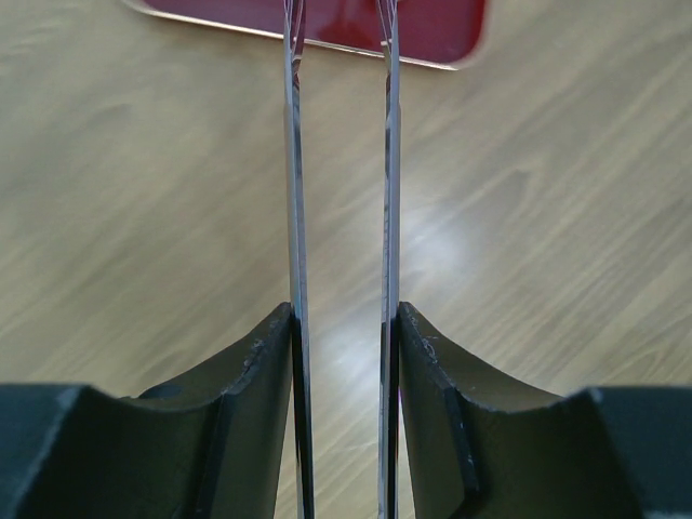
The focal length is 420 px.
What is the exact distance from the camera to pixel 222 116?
0.919 ft

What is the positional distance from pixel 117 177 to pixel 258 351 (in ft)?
0.761

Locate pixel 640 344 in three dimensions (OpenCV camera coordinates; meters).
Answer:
(0.221, 0.062, 0.318)

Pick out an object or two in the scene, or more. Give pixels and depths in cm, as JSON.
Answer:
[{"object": "red tray", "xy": [433, 32], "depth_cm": 29.0}]

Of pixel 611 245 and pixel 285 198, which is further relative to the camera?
pixel 611 245

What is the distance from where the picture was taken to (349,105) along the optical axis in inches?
11.35

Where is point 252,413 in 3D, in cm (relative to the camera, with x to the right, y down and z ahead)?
(-2.0, 3.1, 8.5)

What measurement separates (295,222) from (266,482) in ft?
0.672

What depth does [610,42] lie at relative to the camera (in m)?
0.307

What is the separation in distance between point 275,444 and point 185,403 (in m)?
0.053

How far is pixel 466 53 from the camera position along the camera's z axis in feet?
0.958

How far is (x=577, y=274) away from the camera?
31.1 centimetres

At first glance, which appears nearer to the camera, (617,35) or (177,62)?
(177,62)

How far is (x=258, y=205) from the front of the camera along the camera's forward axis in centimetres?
28.4

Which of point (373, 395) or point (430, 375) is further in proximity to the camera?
point (373, 395)

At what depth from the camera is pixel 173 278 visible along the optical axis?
0.280 metres

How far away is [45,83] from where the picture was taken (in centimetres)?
26.8

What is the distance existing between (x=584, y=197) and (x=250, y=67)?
0.255m
